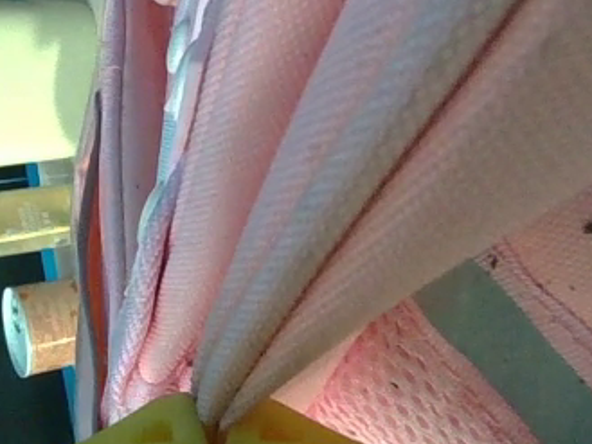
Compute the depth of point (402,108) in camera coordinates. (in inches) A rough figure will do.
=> Looks like 3 inches.
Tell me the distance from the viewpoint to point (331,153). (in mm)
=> The depth is 75 millimeters.
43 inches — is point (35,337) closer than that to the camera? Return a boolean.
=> True
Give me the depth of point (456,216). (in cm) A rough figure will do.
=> I'd estimate 8 centimeters.
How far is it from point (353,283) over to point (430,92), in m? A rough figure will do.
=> About 0.02 meters apart.
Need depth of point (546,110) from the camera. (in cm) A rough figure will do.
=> 7 centimeters.
